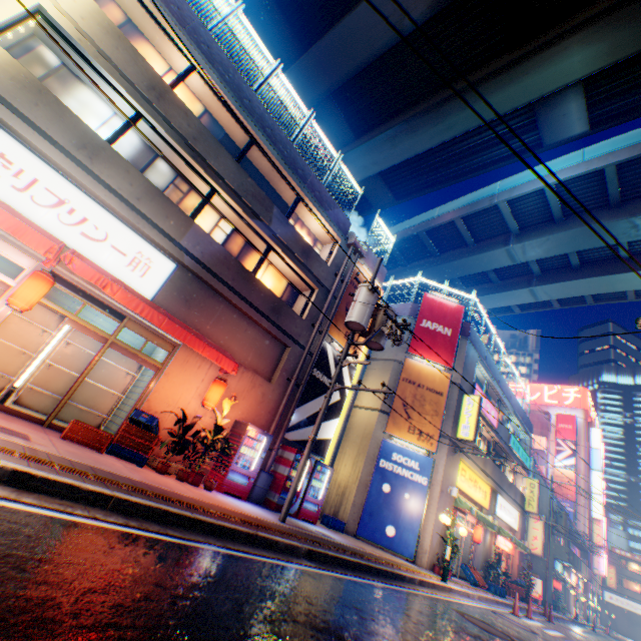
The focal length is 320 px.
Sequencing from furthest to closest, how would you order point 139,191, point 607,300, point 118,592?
point 607,300 > point 139,191 > point 118,592

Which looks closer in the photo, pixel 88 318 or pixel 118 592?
pixel 118 592

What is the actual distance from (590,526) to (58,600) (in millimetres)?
68311

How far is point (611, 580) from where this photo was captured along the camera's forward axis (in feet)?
169

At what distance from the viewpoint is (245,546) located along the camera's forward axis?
5613mm

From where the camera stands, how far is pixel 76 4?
27.4ft

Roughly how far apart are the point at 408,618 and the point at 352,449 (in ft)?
35.6

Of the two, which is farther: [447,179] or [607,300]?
[607,300]

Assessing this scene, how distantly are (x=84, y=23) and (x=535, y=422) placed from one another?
71.0m

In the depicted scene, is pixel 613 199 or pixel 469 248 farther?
pixel 469 248

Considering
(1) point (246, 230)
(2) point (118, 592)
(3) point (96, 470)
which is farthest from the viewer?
(1) point (246, 230)

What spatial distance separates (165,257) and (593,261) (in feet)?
104

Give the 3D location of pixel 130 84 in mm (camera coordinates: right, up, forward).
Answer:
(-5427, 6744, 9164)

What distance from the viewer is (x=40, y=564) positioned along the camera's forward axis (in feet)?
8.25

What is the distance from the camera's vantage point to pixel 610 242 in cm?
2275

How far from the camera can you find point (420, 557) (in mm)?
14031

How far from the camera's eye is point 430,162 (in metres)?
25.6

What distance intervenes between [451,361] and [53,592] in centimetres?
1833

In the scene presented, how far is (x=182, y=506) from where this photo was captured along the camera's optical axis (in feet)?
18.1

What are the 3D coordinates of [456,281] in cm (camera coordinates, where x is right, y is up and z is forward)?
(1417, 403, 3347)

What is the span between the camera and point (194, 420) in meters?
8.93

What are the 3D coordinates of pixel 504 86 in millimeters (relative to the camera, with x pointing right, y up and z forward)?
(10662, 13568, 18594)

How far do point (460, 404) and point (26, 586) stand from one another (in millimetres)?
18503
